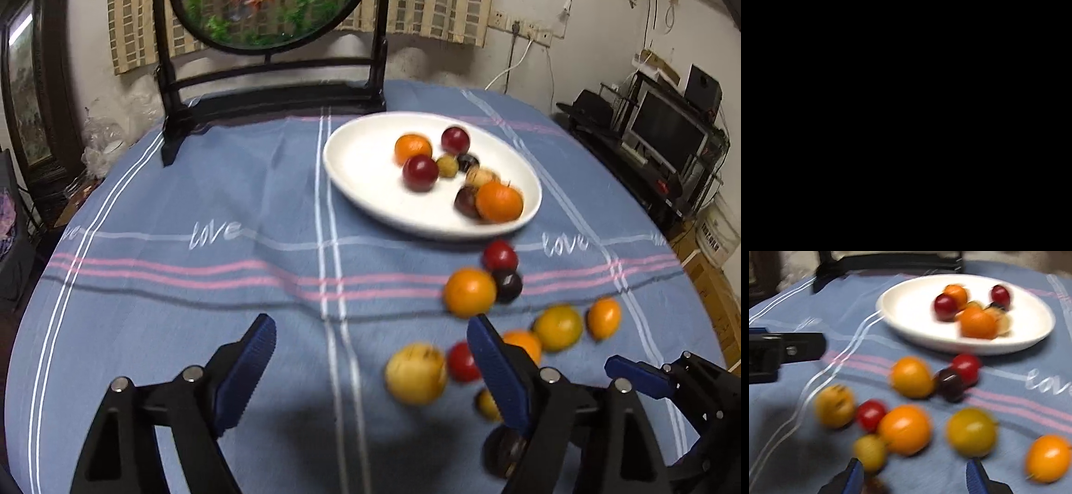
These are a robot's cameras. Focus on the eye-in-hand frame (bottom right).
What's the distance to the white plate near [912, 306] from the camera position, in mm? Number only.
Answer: 351
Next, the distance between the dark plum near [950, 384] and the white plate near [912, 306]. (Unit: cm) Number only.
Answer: 20.1
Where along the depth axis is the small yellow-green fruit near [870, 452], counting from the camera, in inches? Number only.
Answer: 6.5
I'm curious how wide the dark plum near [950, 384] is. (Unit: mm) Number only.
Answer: 26
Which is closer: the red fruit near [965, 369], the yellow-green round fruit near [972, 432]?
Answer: yellow-green round fruit
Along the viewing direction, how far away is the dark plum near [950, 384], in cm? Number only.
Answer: 20.8
